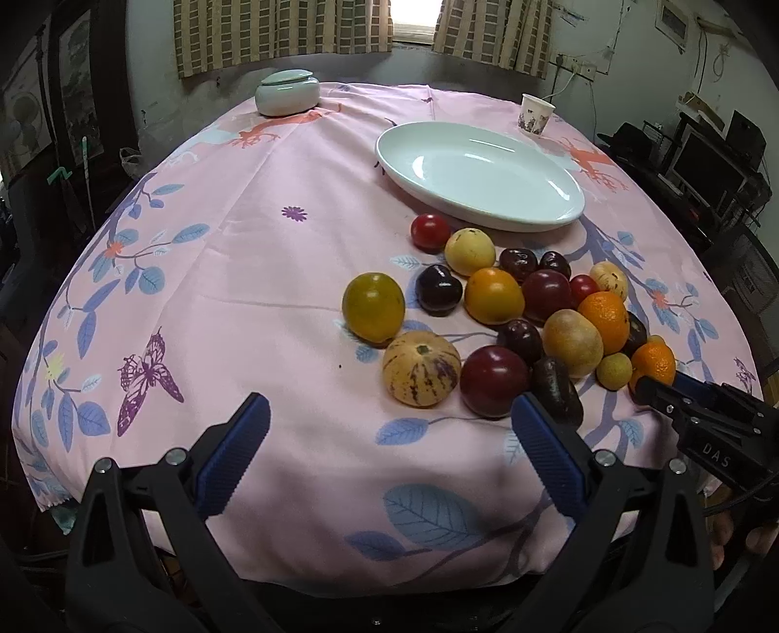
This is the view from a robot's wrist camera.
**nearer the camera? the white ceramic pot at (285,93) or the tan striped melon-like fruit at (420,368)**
tan striped melon-like fruit

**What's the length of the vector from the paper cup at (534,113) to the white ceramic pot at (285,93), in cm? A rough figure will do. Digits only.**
49

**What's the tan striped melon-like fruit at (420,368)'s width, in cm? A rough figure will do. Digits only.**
4

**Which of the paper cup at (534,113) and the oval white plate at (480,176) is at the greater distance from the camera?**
paper cup

